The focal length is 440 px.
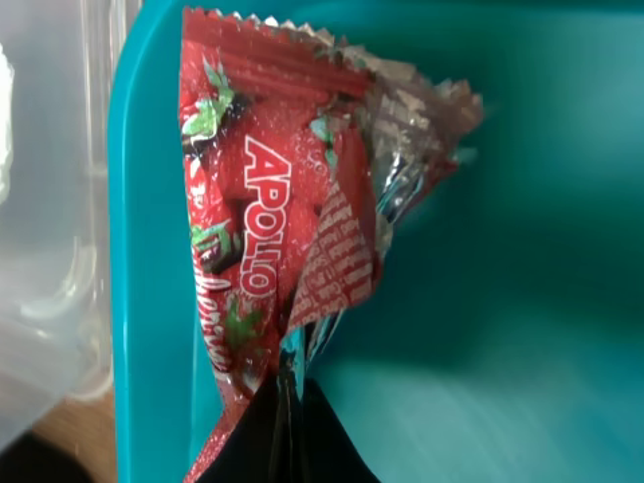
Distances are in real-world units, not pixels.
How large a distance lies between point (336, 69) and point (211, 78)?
0.020 meters

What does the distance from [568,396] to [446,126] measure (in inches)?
2.27

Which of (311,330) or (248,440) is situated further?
(311,330)

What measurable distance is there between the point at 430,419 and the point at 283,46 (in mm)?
84

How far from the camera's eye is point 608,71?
0.073m

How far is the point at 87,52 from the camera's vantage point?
104mm

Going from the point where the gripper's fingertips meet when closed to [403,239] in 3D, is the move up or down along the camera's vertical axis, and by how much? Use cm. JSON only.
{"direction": "up", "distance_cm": 3.4}

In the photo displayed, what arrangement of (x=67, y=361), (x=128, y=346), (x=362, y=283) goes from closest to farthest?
(x=362, y=283) < (x=128, y=346) < (x=67, y=361)

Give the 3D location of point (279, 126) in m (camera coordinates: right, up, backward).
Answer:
(-0.007, 0.019, -0.072)

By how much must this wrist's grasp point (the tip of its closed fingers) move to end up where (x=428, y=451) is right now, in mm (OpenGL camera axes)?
(33, -15, -8)

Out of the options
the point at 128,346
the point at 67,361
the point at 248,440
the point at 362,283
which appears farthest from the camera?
the point at 67,361

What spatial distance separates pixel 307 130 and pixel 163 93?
4.5 cm

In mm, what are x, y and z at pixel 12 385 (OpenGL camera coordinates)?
(-116, -54, -154)

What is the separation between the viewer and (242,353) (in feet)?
0.286

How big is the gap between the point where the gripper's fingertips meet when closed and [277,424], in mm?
24

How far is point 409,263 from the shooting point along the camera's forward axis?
92 mm

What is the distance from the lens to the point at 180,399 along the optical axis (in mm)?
126

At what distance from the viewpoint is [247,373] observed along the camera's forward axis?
89 millimetres

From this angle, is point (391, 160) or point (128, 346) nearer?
point (391, 160)

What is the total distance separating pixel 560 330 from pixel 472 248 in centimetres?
2.2

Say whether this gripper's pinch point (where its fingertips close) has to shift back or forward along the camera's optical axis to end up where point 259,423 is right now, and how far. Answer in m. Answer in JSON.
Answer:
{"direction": "back", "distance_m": 0.025}

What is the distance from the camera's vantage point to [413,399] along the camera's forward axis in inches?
3.94

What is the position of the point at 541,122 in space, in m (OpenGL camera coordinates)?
(0.037, 0.020, -0.077)

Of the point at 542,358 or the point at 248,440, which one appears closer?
the point at 248,440

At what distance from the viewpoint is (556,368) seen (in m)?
0.087

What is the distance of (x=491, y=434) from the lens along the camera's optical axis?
9.6cm

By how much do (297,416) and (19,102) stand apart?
0.372 ft
